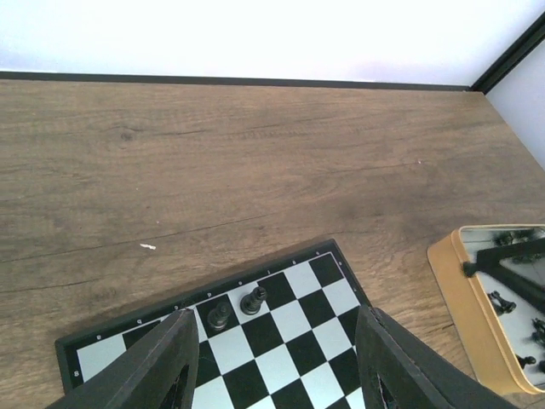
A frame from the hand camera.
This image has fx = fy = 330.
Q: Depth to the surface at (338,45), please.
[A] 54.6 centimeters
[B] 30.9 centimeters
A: A
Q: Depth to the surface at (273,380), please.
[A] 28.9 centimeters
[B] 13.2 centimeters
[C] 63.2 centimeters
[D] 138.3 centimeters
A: A
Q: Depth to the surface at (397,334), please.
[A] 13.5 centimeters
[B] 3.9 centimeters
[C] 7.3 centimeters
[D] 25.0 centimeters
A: C
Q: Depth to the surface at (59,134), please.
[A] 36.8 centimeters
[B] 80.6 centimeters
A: A
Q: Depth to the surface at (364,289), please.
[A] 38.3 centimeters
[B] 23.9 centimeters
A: A
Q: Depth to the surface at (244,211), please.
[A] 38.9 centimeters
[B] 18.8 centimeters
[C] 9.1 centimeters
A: A
